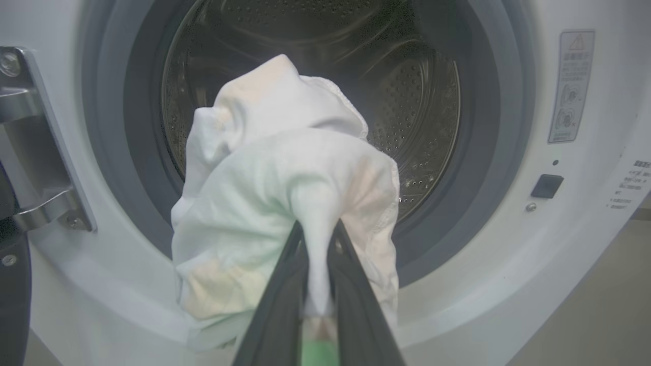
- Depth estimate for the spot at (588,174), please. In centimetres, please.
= 19.6
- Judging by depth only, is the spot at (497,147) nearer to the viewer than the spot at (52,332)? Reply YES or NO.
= YES
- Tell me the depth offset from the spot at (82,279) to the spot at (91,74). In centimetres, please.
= -6.8
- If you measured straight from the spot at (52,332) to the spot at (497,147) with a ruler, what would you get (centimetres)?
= 44.9
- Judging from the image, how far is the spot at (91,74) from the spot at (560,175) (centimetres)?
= 34.1
